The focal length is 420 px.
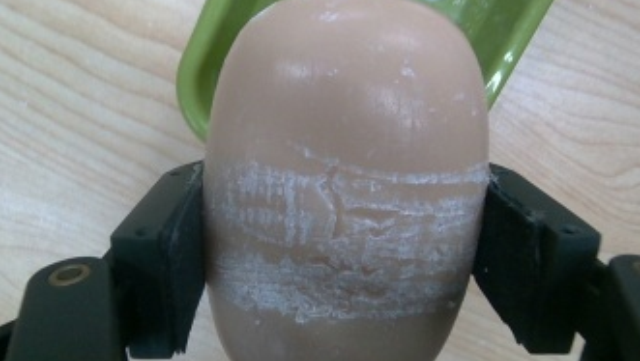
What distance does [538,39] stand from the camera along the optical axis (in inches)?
6.32

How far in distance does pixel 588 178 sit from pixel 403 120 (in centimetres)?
14.0

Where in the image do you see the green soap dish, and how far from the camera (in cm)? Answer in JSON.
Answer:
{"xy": [215, 43], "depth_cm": 12.2}

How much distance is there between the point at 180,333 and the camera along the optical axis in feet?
0.238

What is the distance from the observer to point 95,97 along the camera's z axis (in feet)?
0.522

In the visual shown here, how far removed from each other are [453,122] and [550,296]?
3.4 cm

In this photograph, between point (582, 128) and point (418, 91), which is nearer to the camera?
point (418, 91)

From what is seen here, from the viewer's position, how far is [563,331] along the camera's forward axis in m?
0.074

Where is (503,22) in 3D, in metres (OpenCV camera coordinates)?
(0.056, -0.049, 0.129)

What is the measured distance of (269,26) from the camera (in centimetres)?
7.3

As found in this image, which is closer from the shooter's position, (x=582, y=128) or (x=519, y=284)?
(x=519, y=284)

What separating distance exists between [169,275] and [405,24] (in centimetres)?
5.7

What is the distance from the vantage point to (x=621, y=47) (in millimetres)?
161

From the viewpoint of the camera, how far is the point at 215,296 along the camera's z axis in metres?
0.085

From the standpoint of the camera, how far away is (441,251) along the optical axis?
7.8 centimetres

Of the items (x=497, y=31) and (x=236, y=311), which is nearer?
(x=236, y=311)

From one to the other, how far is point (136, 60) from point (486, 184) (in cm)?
13.3

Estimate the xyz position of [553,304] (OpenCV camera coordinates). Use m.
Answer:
(0.040, 0.021, 0.072)
